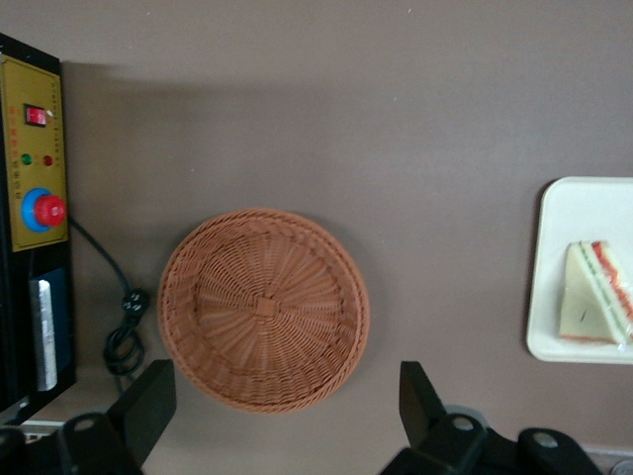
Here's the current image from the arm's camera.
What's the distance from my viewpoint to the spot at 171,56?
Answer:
52.9 cm.
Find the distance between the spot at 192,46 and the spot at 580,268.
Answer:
62.0 cm.
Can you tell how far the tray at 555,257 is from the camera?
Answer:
54.3 cm.
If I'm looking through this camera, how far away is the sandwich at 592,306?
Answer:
51.7 cm.
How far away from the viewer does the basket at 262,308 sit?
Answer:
56.1 cm.
